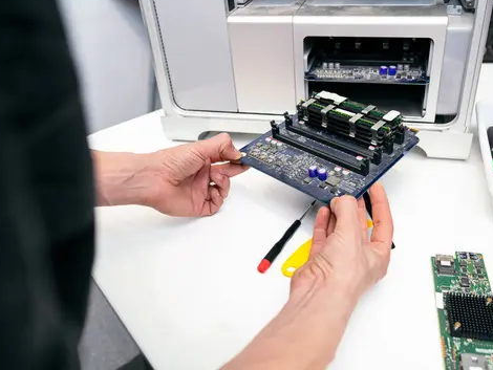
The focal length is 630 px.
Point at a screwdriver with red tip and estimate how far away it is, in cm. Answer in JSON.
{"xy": [281, 243], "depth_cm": 67.2}
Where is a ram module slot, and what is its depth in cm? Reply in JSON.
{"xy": [323, 153], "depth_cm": 70.9}
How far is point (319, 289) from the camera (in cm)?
55.8
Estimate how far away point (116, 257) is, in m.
0.68
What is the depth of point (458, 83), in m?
0.75
